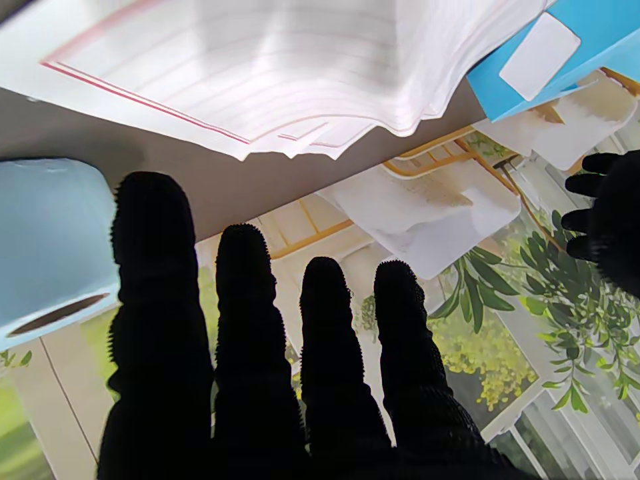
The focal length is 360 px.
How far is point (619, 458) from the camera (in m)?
0.54
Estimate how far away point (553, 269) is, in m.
0.66
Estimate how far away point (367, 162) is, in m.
0.59
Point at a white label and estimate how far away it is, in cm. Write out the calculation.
Pixel: (539, 55)
Edges: (522, 42), (556, 72)
Size in the image = sqrt((556 - 522)^2 + (72 - 42)^2) = 45 px
True size ≈ 4.2 cm
Depth = focal length * true size / size in the image = 360 * 4.2 / 45 = 33.6 cm
